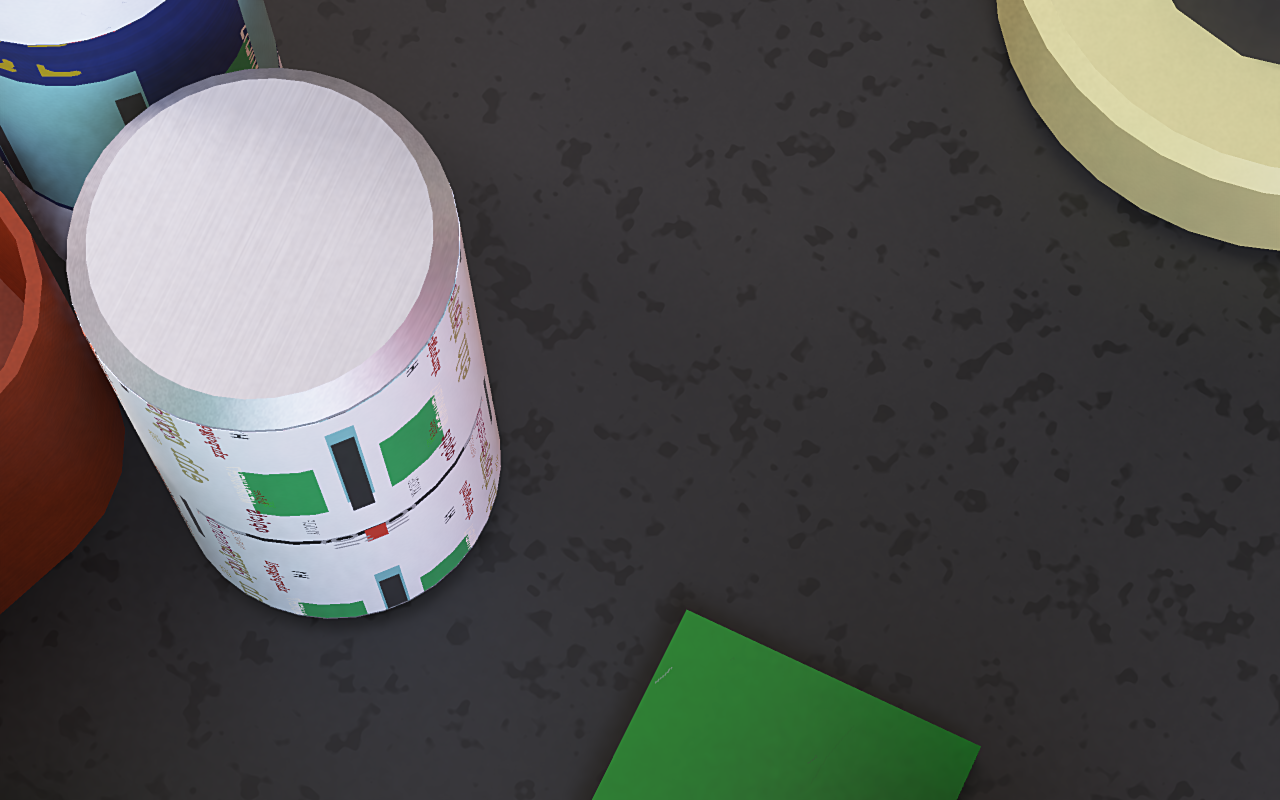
distance from the can near (293, 336) to the point at (444, 147): 15cm
depth of the point at (1144, 61): 59cm
nearest to cam (the point at (35, 419)|the point at (444, 147)): The point at (35, 419)
range to the can near (293, 336): 48cm
camera range to the point at (331, 111): 49cm
depth reading for the point at (287, 310): 48cm
